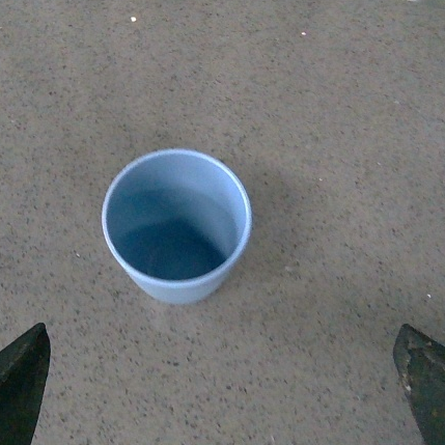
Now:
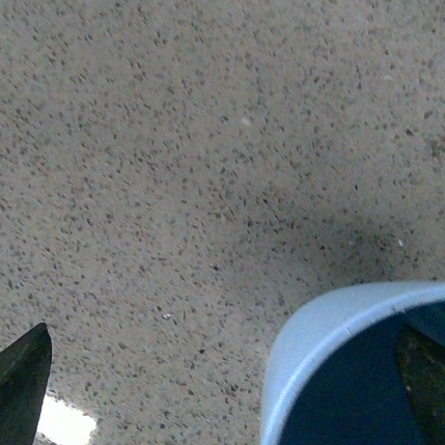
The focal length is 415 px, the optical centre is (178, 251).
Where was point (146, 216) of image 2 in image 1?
[68, 202]
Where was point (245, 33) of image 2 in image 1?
[122, 117]
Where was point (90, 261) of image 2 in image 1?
[34, 228]
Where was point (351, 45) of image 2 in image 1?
[174, 122]
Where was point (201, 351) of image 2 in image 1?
[98, 271]
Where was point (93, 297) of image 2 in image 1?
[34, 246]
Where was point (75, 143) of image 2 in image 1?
[28, 168]
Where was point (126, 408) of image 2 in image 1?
[51, 309]
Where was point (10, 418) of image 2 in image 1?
on the gripper
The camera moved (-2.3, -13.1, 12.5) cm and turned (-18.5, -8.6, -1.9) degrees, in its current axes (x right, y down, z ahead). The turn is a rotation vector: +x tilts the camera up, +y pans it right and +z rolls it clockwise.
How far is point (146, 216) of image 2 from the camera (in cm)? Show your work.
Same point in image 1: (68, 202)
Lens distortion: small
With the camera's turn undone = (68, 202) rotated by (18.5, 8.6, 1.9) degrees = (130, 56)
Parallax in y = 56 - 216 = -160 px
Pixels from centre = 56 - 251 = -195 px
Depth = (focal length * move down - pixels from centre * move ahead) / parallax = (415 * (-13.1) - (-195) * 12.5) / (-160) = (-5436.5 - (-2437.5)) / (-160) = -2999 / (-160) = 18.7 cm
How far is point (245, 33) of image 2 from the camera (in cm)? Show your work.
Same point in image 1: (122, 117)
Lens distortion: small
With the camera's turn undone = (122, 117) rotated by (18.5, 8.6, 1.9) degrees = (188, -54)
Parallax in y = -54 - 33 = -87 px
Pixels from centre = -54 - 251 = -305 px
Depth = (focal length * move down - pixels from centre * move ahead) / parallax = (415 * (-13.1) - (-305) * 12.5) / (-87) = (-5436.5 - (-3812.5)) / (-87) = -1624 / (-87) = 18.7 cm
